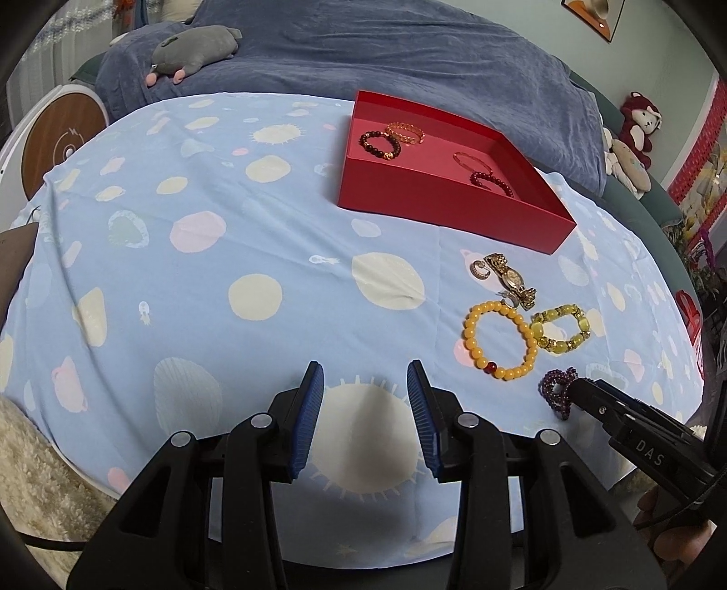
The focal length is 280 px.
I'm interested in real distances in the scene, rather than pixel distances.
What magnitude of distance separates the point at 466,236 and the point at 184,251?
23.5 centimetres

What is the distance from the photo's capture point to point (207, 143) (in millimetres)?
263

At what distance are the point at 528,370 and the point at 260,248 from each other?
0.209 m

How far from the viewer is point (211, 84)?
63.6cm

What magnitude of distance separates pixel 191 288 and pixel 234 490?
142 millimetres

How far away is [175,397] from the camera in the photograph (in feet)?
0.381

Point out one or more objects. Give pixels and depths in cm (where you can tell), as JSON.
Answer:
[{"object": "blue patterned cloth", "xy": [227, 272], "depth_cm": 16.8}, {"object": "yellow-green bead bracelet", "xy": [561, 329]}, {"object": "grey plush", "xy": [195, 47]}, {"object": "red box", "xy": [436, 199], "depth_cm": 21.5}, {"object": "gold watch", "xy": [511, 277], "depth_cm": 21.6}, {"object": "purple bead bracelet", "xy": [556, 390]}]

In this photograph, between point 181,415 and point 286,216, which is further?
point 286,216

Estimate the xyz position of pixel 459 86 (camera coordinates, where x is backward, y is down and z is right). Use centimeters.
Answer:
(-91.2, -90.2, 41.3)

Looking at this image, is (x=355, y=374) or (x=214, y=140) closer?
(x=355, y=374)

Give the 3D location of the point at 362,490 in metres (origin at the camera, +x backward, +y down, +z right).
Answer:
(-0.112, 0.096, -0.001)

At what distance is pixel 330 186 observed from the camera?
0.795 feet

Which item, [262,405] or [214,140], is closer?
[262,405]

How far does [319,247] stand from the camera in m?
0.195

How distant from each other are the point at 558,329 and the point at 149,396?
301 millimetres

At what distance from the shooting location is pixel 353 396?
0.141 meters

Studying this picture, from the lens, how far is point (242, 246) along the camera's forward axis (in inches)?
7.18

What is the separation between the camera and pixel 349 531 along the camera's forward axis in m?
0.098
